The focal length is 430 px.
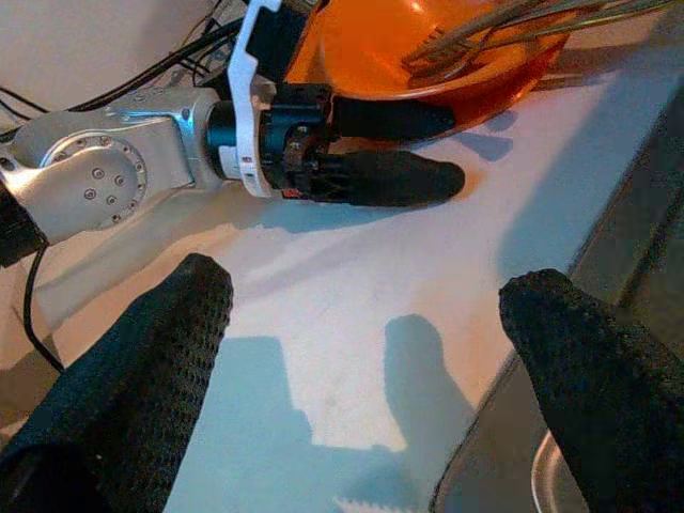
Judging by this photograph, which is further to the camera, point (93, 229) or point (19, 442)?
point (93, 229)

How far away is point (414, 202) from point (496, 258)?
5.6 centimetres

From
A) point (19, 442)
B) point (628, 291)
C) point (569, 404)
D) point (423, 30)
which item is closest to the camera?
point (19, 442)

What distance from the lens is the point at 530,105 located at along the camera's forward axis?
0.237m

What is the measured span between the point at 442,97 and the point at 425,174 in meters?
0.053

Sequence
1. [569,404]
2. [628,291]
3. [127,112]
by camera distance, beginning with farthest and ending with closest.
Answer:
[127,112], [628,291], [569,404]

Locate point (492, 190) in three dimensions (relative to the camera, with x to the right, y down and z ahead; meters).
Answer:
(0.071, -0.029, 0.202)

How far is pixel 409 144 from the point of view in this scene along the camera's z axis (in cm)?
26.5

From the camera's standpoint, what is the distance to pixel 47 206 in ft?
0.679

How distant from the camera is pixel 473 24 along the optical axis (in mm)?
243

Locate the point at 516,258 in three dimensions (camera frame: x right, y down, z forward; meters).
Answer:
(0.069, 0.003, 0.168)

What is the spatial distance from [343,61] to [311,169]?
0.105m

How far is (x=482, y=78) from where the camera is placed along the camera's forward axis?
21.7 cm

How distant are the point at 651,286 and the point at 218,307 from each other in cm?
12.9

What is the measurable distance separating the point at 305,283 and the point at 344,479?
0.102m

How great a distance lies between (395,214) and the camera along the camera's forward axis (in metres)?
0.225

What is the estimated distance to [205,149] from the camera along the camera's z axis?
237mm

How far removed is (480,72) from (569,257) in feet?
0.373

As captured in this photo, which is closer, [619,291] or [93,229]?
[619,291]

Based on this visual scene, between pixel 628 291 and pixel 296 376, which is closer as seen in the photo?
pixel 628 291

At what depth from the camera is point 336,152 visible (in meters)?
0.286

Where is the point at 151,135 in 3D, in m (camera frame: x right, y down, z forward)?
(-0.101, -0.061, 0.225)

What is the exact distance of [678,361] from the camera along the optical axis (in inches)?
2.48
